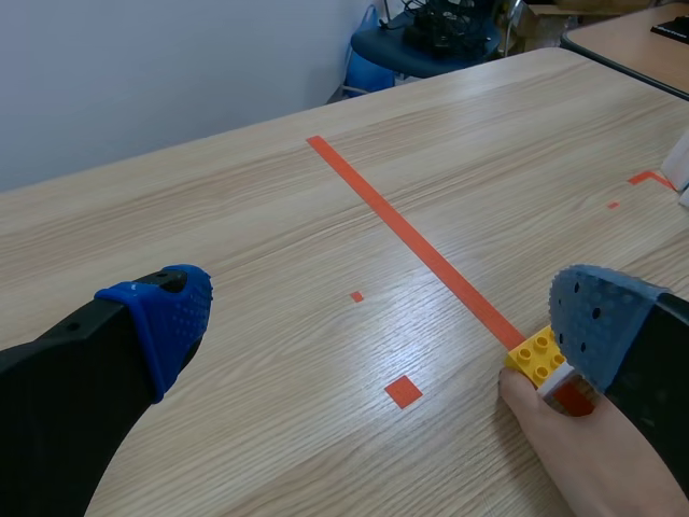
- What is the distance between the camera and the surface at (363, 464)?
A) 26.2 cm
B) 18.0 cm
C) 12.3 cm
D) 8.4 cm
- A) 26.2 cm
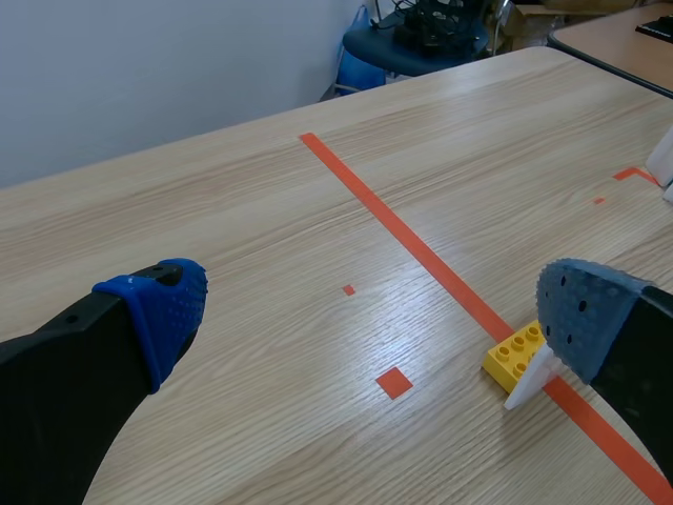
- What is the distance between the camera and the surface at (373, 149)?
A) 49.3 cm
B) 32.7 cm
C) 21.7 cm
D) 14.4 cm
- A) 49.3 cm
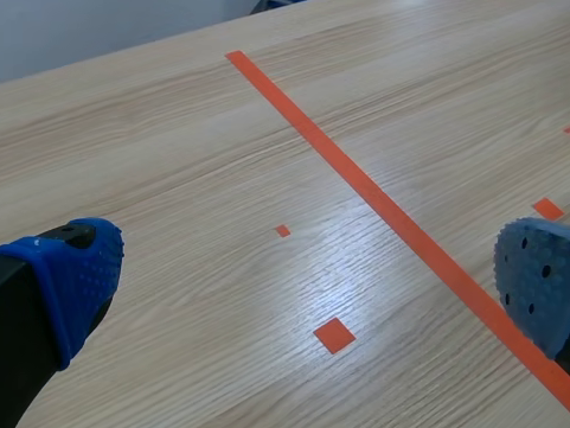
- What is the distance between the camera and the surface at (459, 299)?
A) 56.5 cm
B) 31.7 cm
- B) 31.7 cm
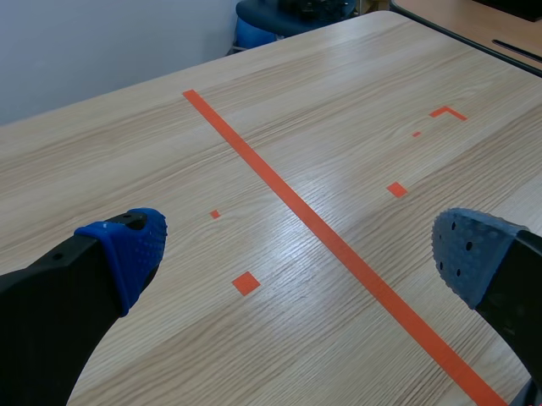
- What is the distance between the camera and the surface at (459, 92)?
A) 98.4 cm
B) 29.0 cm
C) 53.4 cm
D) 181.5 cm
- C) 53.4 cm
